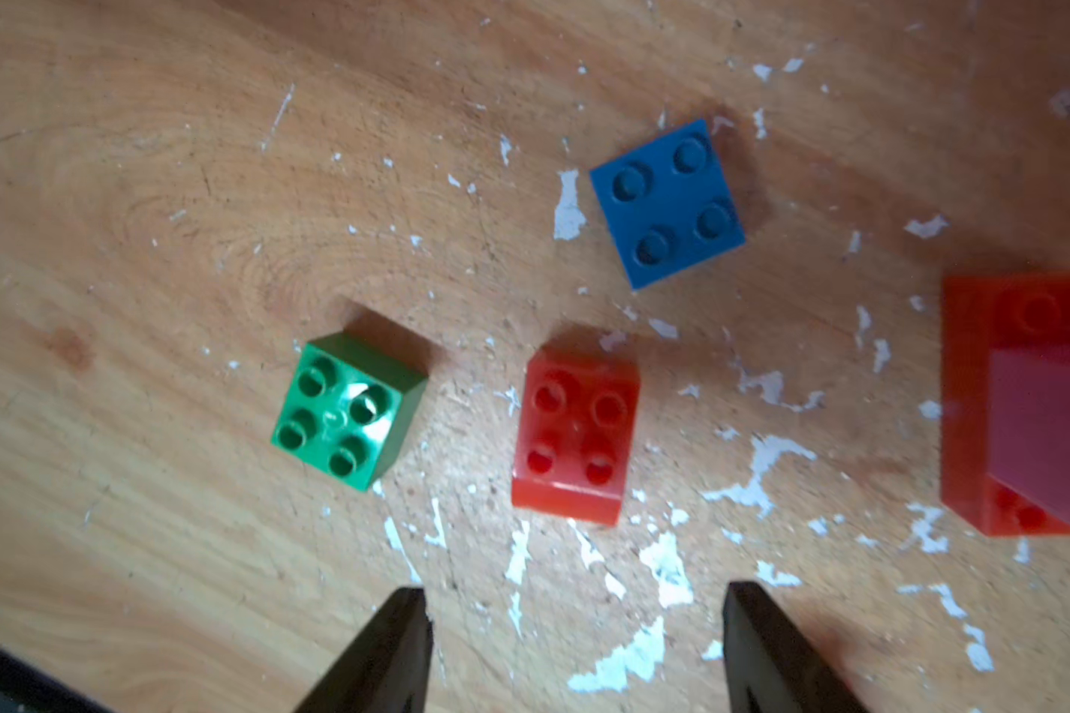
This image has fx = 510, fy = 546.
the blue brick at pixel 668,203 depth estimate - 13.1 cm
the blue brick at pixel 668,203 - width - 3.2 cm
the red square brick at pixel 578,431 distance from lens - 14.0 cm
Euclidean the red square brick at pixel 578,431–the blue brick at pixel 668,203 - 6.2 cm
